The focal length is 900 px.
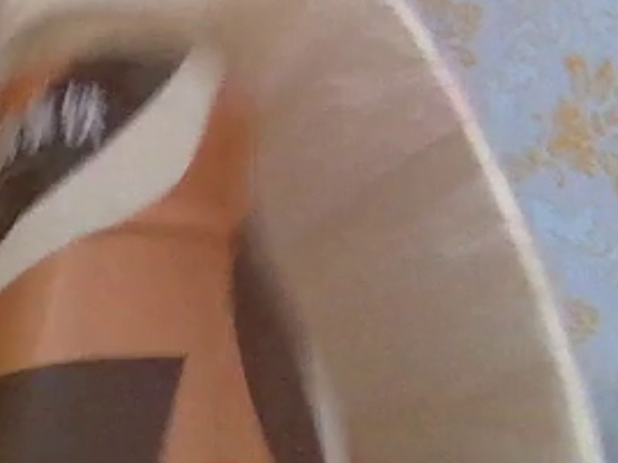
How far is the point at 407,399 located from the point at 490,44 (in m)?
0.30

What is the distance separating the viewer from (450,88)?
12.5 centimetres

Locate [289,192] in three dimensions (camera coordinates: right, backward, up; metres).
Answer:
(-0.004, -0.154, 0.007)

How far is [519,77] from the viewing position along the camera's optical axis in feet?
1.32

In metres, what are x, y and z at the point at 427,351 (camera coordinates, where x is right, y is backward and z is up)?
(0.017, -0.137, -0.017)

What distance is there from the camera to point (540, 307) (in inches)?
4.77

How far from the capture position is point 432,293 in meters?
0.13

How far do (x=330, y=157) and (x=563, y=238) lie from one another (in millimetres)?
270

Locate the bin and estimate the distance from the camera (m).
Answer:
(455, 160), 0.126 m

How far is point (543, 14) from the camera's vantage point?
38.8 centimetres

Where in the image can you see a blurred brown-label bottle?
[111, 415]

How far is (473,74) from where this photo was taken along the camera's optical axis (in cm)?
42.5

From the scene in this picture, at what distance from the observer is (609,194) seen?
1.225 feet

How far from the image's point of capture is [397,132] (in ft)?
0.44
